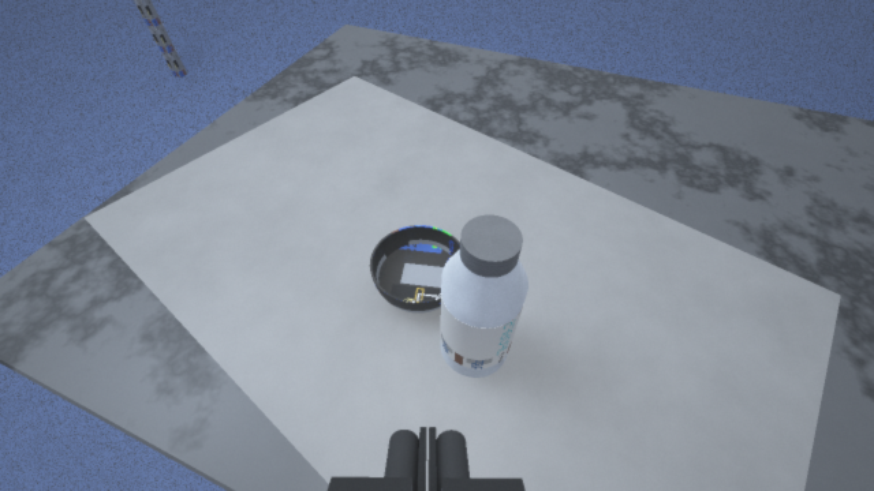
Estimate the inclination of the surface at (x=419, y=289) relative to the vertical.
90 degrees
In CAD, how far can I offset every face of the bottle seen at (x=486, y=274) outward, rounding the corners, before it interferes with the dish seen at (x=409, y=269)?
0.008 m
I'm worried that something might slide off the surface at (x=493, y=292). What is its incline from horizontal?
65 degrees
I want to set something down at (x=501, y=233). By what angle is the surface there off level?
0 degrees
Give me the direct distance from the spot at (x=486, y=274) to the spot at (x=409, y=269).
0.134 m
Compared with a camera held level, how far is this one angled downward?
50 degrees
